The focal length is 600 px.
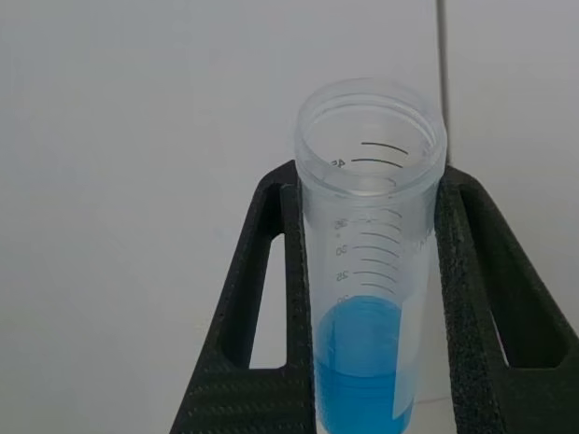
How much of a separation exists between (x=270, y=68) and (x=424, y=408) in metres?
0.267

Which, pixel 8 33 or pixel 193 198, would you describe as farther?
pixel 193 198

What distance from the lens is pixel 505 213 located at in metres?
0.357

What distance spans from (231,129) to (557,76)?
0.175 meters

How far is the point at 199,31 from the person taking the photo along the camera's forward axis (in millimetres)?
286

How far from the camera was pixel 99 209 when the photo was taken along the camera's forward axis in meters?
0.339

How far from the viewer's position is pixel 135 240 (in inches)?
13.86

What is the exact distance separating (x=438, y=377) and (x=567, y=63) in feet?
0.746

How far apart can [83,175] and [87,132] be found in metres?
0.026

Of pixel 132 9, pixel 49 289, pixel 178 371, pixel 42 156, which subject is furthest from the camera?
pixel 178 371

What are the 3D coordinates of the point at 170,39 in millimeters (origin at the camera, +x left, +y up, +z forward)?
(56, 85, 288)

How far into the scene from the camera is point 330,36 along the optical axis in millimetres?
291

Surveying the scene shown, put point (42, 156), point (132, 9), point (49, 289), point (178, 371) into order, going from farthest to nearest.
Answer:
point (178, 371) > point (49, 289) > point (42, 156) > point (132, 9)

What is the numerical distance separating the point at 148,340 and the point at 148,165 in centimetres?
12.9

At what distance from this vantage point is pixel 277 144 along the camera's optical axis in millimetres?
322

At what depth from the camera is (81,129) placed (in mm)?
312

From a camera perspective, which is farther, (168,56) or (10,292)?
(10,292)

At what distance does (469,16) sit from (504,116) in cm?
6.1

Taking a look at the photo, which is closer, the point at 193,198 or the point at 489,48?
the point at 489,48

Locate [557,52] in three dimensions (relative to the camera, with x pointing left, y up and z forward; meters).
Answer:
(-0.139, 0.085, 0.303)

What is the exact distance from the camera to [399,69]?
0.302 m

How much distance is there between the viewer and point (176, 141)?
31.8 cm

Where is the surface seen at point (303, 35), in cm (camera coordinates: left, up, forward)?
(-0.7, 8.8, 29.0)
